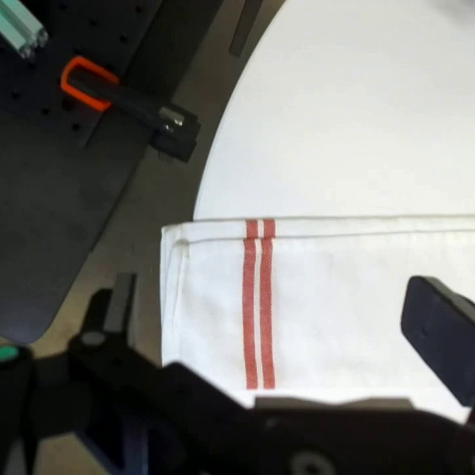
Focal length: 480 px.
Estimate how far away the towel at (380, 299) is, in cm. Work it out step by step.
Real size ≈ 14.6 cm
Endpoints: (379, 218), (382, 397)
Apparent size = √((382 − 379)² + (397 − 218)²) = 179 px
Depth = focal length × real size / apparent size = 480 × 14.6 / 179 = 39.2 cm
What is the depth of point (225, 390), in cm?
38.8
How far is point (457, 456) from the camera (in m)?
0.077
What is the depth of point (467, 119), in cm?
39.3
